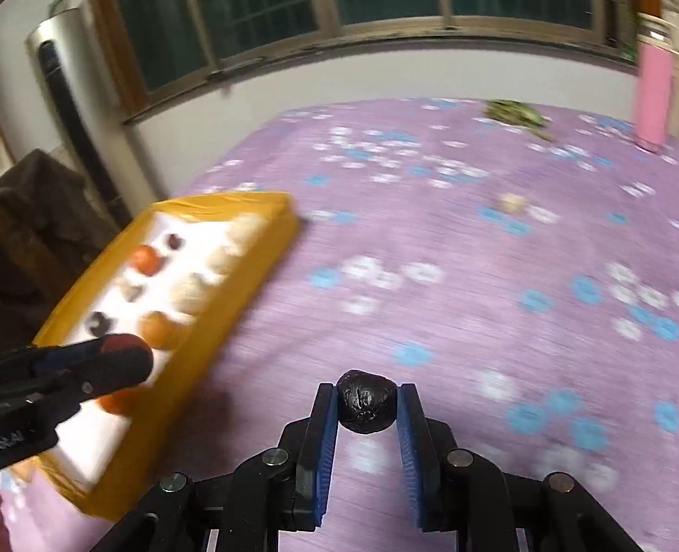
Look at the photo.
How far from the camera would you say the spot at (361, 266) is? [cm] Roughly 26.5 centimeters.
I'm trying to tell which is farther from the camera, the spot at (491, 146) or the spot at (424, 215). The spot at (491, 146).
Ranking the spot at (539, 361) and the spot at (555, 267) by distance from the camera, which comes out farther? The spot at (555, 267).
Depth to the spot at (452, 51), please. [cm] Roughly 96.3 centimeters.
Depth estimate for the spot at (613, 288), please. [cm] Roughly 19.2 centimeters.
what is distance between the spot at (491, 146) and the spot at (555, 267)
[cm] Roughly 23.9 centimeters.
